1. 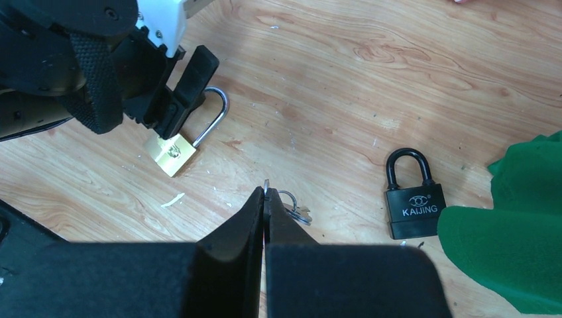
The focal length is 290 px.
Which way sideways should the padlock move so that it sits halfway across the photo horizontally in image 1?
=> left
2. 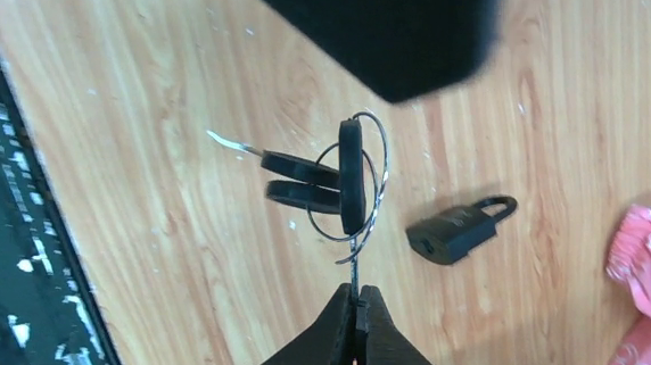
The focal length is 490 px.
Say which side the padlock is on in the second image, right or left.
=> right
